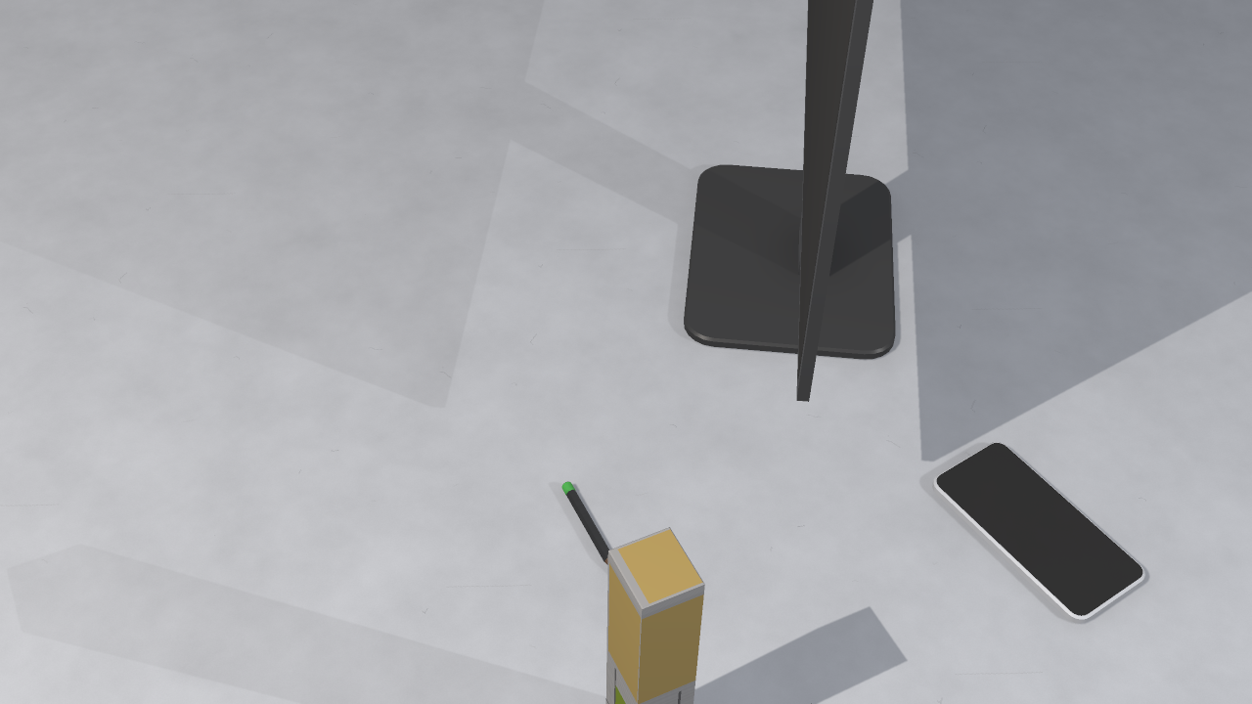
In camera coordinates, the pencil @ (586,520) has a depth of 106.1 cm.
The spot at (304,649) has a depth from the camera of 99.3 cm.
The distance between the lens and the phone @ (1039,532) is 105.9 cm.
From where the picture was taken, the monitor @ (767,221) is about 127.9 cm away.
